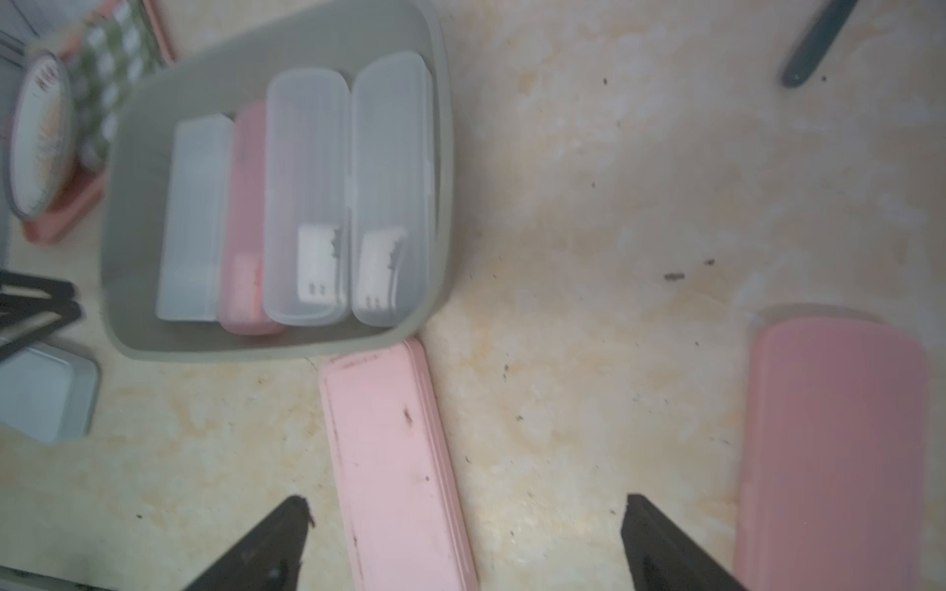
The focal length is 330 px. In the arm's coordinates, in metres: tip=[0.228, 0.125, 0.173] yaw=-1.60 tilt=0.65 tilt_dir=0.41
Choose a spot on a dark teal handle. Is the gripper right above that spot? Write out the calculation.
Dark teal handle: pixel (799, 72)
Where the gripper would land: (535, 411)
Error right in the picture: about 0.171 m
Error up in the picture: about 0.208 m
Picture right, in the arm's axes = (cos(yaw), sin(yaw)) = (cos(-1.60), sin(-1.60)) = (-0.029, -1.000)
Picture up, in the arm's axes = (-sin(yaw), cos(yaw)) = (1.000, -0.029)
Move = error right * picture right + error up * picture up = 0.171 * (-0.029, -1.000) + 0.208 * (1.000, -0.029) = (0.203, -0.177) m
New position = tip + move = (0.228, 0.125) + (0.203, -0.177) = (0.431, -0.052) m
Length of the move = sqrt(0.203^2 + (-0.177)^2) = 0.269 m
Lined up (within 0.02 m)? 0.269 >= 0.02, so no
